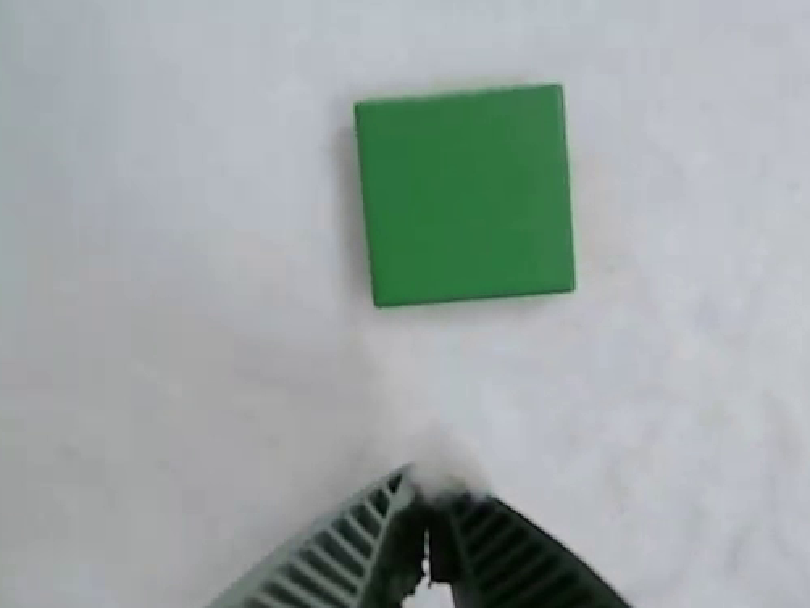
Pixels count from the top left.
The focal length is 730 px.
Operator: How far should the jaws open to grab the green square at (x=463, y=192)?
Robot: about 3.5 centimeters
